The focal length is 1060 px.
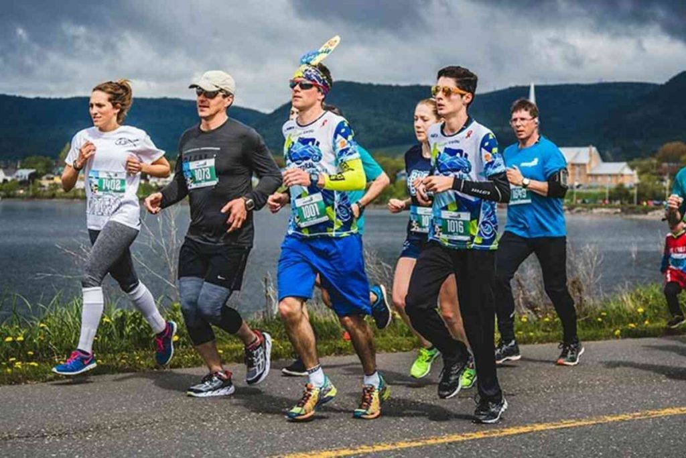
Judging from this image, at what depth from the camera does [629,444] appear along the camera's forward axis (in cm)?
595

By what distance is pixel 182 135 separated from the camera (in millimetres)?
7191

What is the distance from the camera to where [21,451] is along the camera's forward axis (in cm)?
558

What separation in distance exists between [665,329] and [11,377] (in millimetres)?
7003

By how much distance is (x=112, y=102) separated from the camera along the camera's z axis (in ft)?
26.2

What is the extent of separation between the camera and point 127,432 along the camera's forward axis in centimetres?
605

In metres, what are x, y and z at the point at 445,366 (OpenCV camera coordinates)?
(0.70, 0.94, 7.29)

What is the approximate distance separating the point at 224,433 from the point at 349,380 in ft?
7.04

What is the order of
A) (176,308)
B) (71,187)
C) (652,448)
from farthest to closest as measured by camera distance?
(176,308) → (71,187) → (652,448)

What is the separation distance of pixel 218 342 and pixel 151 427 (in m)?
3.80

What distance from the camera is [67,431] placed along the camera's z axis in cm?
609

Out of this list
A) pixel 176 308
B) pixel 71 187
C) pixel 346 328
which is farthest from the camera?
pixel 176 308

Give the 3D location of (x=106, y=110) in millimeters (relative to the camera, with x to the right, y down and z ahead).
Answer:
(-1774, -888, 7949)

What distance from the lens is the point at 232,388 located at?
7406mm

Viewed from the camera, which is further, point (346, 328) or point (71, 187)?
point (71, 187)

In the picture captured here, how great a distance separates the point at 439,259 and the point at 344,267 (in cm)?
68

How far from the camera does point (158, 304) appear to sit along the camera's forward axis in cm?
1209

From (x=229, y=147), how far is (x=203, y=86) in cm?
44

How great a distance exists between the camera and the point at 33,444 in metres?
5.76

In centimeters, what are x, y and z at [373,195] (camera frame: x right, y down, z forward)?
(24, -26, 834)

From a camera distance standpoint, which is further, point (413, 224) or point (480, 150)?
point (413, 224)

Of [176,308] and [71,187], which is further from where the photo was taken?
[176,308]

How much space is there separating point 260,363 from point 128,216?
4.88 ft
